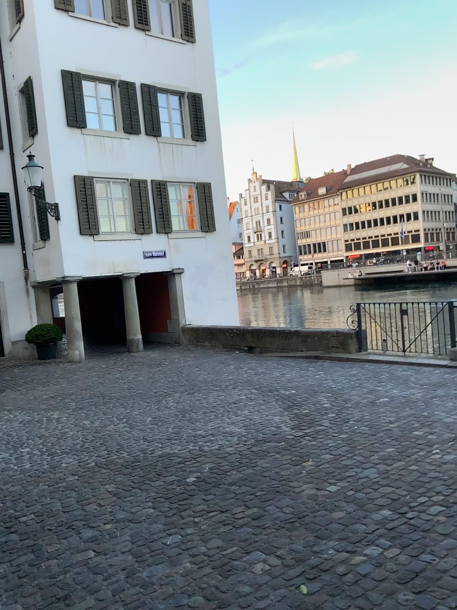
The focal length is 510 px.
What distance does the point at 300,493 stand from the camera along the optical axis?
3613 mm

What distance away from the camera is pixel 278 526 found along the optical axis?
3135 mm

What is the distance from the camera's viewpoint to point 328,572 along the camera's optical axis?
8.54ft

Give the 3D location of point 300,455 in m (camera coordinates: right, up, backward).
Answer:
(0.63, -1.37, -4.41)

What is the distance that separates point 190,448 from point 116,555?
1.89 m

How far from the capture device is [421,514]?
3.11 metres

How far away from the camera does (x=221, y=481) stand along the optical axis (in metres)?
3.96

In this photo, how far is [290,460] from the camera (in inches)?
170

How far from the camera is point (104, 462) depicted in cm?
468

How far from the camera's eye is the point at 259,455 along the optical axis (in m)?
4.49

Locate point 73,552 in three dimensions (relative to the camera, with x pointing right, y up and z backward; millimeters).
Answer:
(-931, -1541, -3064)

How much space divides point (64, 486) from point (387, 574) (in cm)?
271

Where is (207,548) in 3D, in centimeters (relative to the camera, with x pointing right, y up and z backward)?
(-12, -146, -295)

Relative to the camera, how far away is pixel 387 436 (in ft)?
15.3
